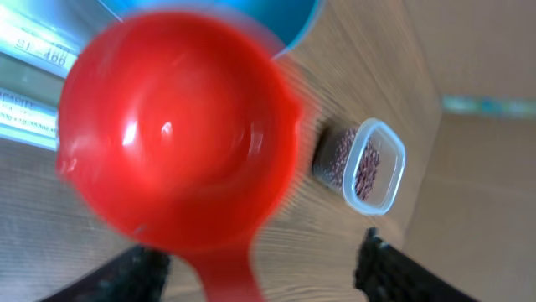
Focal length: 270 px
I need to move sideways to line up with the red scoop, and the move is 3.0 centimetres left.
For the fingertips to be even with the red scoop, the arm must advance 1.4 centimetres.
